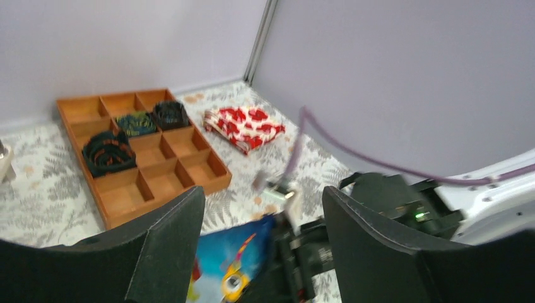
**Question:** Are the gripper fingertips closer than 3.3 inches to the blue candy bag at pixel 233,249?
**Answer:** No.

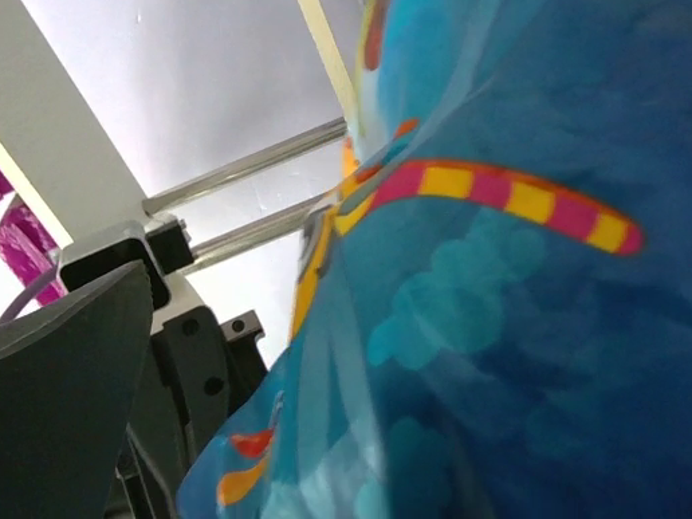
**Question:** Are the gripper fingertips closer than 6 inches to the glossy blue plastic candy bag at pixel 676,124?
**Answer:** Yes.

